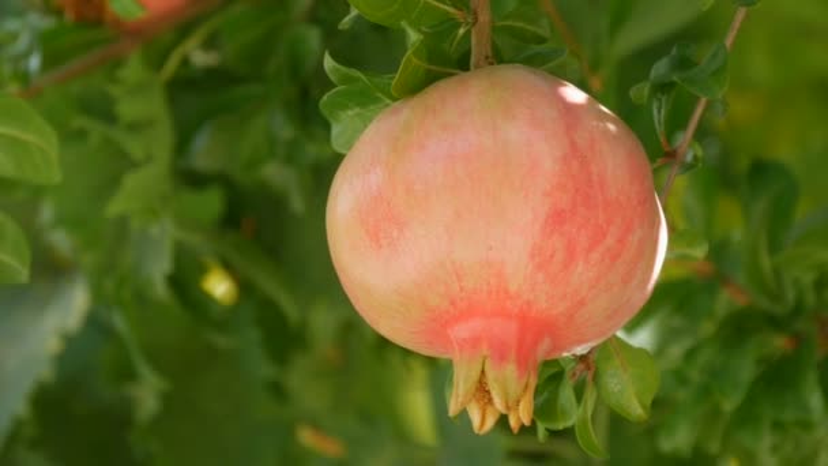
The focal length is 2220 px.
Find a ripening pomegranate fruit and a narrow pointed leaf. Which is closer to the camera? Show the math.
Ripening pomegranate fruit: pixel (496, 229), depth ≈ 52.8 cm
Narrow pointed leaf: pixel (625, 378), depth ≈ 59.8 cm
Comparison: 52.8 < 59.8
Closer: ripening pomegranate fruit
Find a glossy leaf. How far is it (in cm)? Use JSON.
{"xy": [352, 102], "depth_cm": 60.6}
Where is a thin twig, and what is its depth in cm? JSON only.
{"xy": [697, 112], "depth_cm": 62.0}
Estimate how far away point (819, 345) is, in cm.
80.2
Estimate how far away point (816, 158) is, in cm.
102.4
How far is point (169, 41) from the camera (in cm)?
90.3
